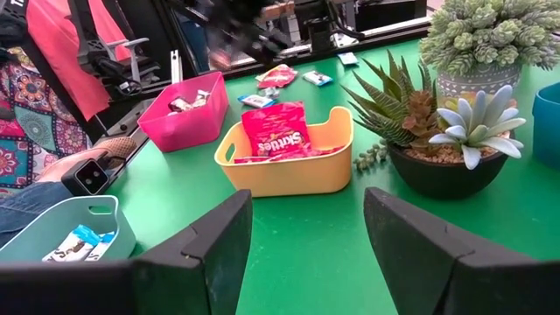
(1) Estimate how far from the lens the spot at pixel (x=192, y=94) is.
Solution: About 24 in from the camera.
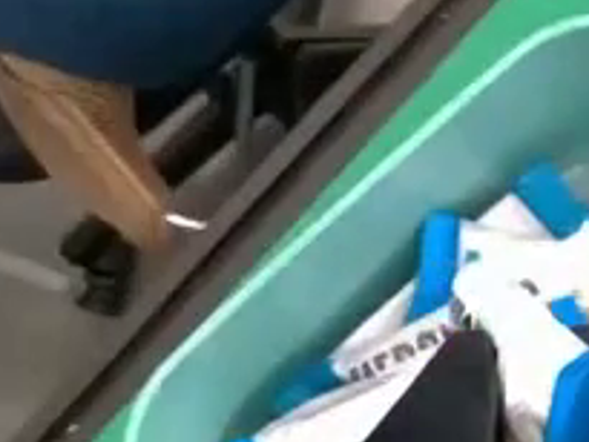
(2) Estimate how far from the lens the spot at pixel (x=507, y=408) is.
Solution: About 4 in from the camera.
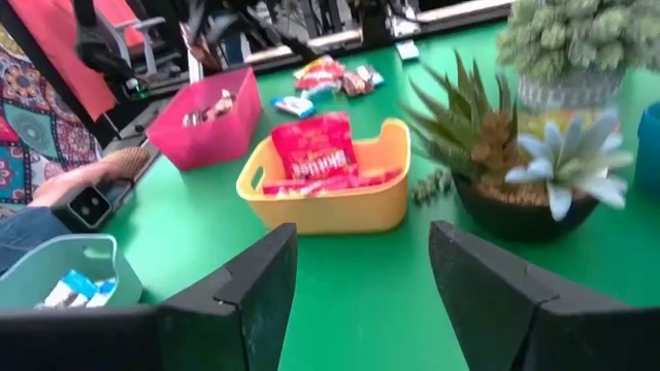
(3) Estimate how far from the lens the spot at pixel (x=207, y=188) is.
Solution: About 17 in from the camera.
